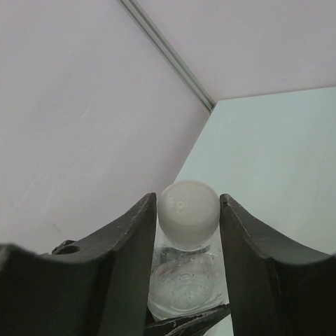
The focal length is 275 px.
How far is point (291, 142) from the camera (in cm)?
67.4
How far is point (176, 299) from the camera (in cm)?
20.4
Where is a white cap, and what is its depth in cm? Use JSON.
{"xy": [187, 212], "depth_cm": 13.7}
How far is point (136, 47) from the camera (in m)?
0.789
